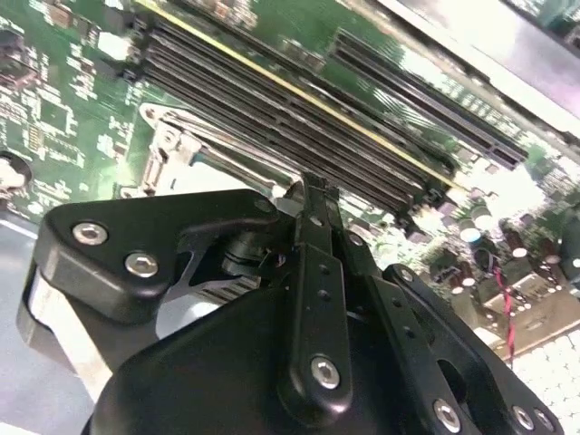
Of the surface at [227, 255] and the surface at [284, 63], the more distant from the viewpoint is the surface at [284, 63].
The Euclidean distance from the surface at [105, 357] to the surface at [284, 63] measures 0.122 metres.
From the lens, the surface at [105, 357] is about 0.062 metres away.
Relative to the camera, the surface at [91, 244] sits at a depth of 0.068 metres.
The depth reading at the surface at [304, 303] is 0.077 metres.
